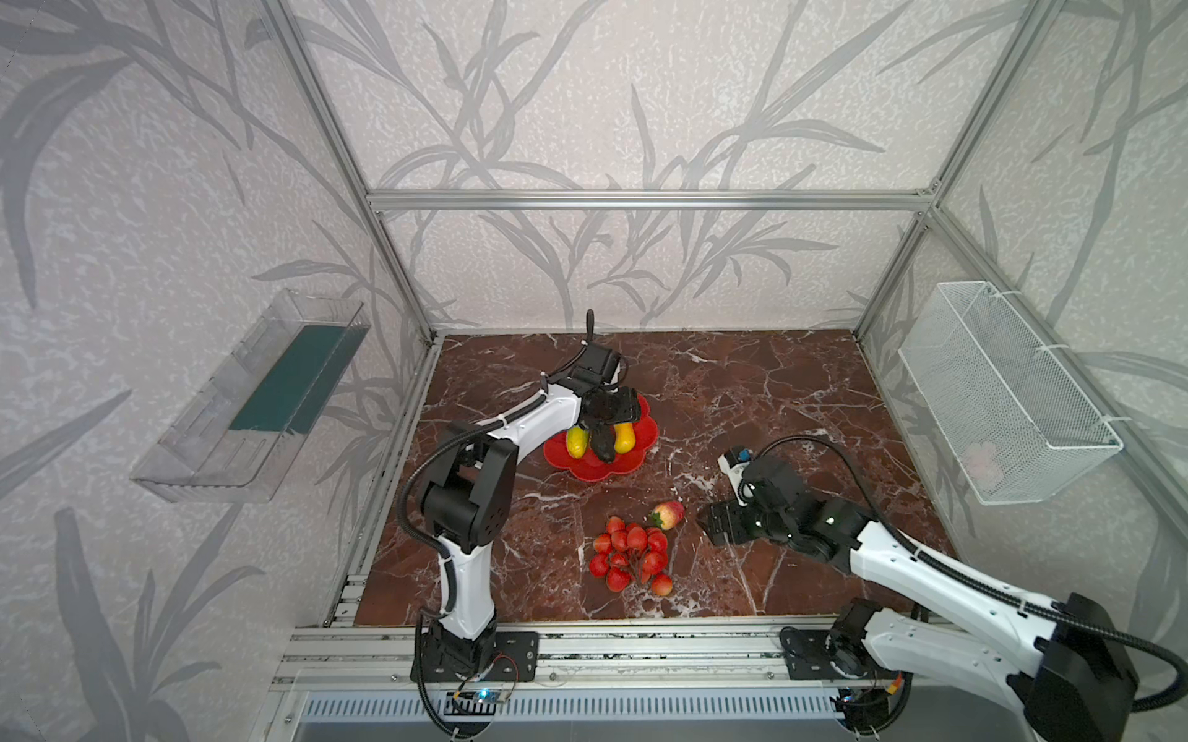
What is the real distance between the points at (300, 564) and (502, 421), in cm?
56.4
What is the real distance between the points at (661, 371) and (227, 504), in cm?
85.4
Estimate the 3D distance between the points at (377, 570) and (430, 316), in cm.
64.3
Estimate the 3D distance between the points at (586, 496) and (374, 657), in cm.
44.5
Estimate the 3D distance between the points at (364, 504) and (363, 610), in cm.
24.1
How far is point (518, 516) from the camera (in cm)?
91.6
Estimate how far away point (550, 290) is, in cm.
117.4
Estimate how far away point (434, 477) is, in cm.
52.9
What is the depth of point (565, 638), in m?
0.785
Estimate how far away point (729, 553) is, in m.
0.869
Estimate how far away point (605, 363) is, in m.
0.785
